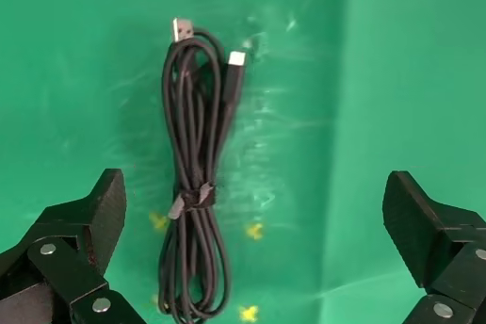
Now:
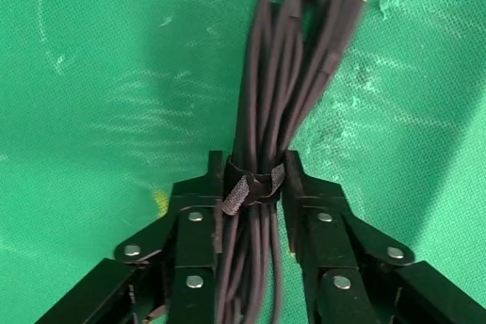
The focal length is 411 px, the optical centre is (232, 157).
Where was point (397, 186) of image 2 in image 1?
[306, 170]
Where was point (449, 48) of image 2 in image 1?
[311, 70]
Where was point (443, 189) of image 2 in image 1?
[339, 165]
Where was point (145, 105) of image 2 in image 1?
[126, 158]
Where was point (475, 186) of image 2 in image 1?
[361, 157]
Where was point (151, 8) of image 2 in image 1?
[112, 96]
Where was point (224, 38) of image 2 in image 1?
[162, 103]
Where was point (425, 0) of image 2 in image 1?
[284, 44]
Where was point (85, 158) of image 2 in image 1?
hidden
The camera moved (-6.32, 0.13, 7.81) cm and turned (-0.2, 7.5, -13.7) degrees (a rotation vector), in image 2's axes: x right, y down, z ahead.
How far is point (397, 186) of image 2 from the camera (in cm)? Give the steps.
Same point in image 1: (306, 170)
Lens distortion: small
With the camera's turn undone = (306, 170) rotated by (0.2, -7.5, 13.7) degrees = (247, 179)
Disparity in x = 247 - 397 = -150 px
Pixels from centre = 247 - 232 = 15 px
Depth = (focal length * move right - pixels from centre * move ahead) / disparity = (411 * (-6.32) - 15 * 7.81) / (-150) = (-2597.52 - 117.15) / (-150) = -2714.67 / (-150) = 18.1 cm
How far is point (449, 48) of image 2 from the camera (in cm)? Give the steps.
Same point in image 1: (311, 70)
Lens distortion: small
With the camera's turn undone = (311, 70) rotated by (0.2, -7.5, 13.7) degrees = (275, 85)
Disparity in x = 275 - 449 = -174 px
Pixels from centre = 275 - 232 = 43 px
Depth = (focal length * move right - pixels from centre * move ahead) / disparity = (411 * (-6.32) - 43 * 7.81) / (-174) = (-2597.52 - 335.83) / (-174) = -2933.35 / (-174) = 16.9 cm
